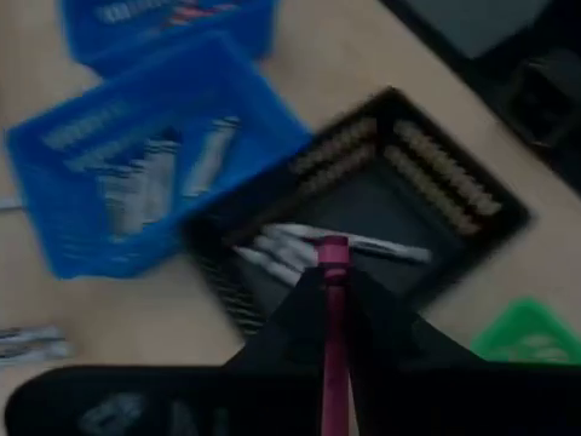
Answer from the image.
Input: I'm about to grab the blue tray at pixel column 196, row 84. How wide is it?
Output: 15.0 centimetres
